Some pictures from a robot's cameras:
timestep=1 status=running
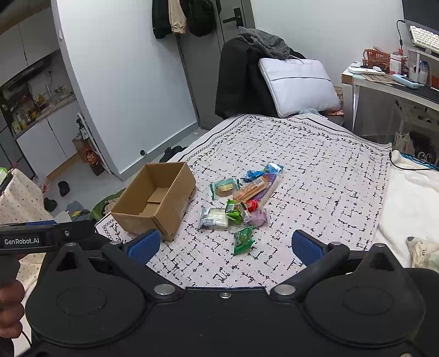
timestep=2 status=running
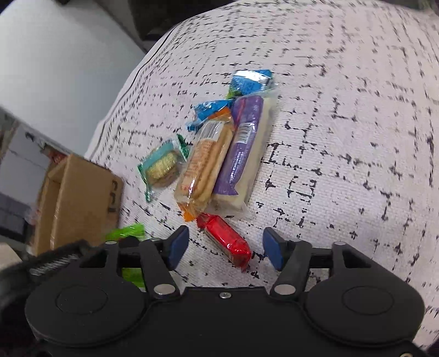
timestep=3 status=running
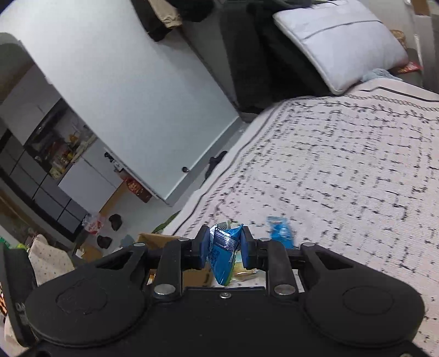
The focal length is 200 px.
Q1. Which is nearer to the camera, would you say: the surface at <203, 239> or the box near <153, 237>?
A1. The surface at <203, 239>

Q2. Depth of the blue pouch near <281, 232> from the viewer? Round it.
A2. Around 28 centimeters

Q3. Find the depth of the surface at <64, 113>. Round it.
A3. Around 203 centimeters

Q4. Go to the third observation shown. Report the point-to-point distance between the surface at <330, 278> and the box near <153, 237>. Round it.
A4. Around 37 centimeters

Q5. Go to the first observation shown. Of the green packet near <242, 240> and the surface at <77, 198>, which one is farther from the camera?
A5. The surface at <77, 198>

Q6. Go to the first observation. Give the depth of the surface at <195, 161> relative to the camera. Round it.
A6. Around 71 centimeters

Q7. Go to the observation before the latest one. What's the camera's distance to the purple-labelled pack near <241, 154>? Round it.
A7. Around 17 centimeters

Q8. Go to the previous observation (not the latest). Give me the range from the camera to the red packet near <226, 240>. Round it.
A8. Around 16 centimeters

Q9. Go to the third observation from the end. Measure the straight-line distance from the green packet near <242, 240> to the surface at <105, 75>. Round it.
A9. Around 146 centimeters

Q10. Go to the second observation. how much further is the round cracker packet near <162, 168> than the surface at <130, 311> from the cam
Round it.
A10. Around 19 centimeters

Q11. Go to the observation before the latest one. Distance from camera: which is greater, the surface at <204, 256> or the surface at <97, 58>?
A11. The surface at <97, 58>

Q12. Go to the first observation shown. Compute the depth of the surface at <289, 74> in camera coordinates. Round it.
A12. Around 79 centimeters

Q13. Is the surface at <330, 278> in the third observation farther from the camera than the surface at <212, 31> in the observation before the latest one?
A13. No

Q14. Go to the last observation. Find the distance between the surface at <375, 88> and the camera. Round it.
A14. Around 33 centimeters

